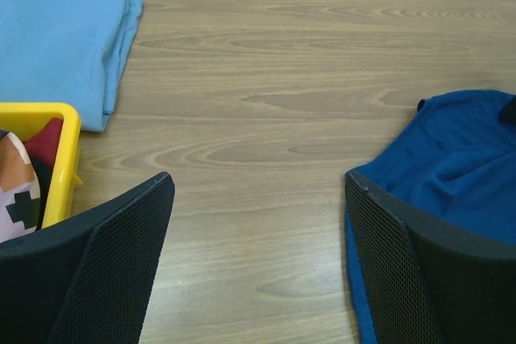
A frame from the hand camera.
forward distance from the fingertips along the tool axis to the blue t-shirt at <475, 170>:
165 millimetres.
sideways move to the blue t-shirt at <475, 170>:
267 millimetres right.
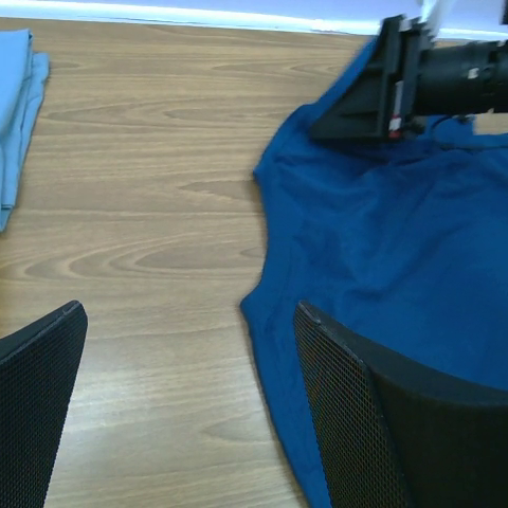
forward distance from the fingertips along the tool axis to the blue t-shirt at <410, 238>:
201 millimetres.
sideways move to the blue t-shirt at <410, 238>:
213 millimetres right.
